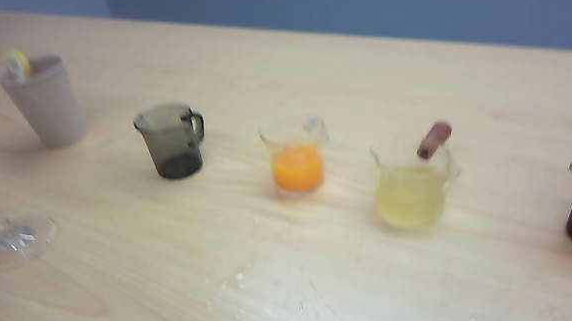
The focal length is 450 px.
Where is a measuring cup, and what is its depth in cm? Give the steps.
Pixel: (412, 186)
Edge pixels: (377, 190), (449, 183)
Span in pixels = √((449 − 377)² + (190 − 183)²) = 72 px
Physical span ≈ 6.1 cm
Distance = focal length × physical span ÷ span in pixels = 450 × 6.1 ÷ 72 = 38.1 cm
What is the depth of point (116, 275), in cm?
38.6
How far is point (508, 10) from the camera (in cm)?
120.2
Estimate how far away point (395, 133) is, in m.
0.501
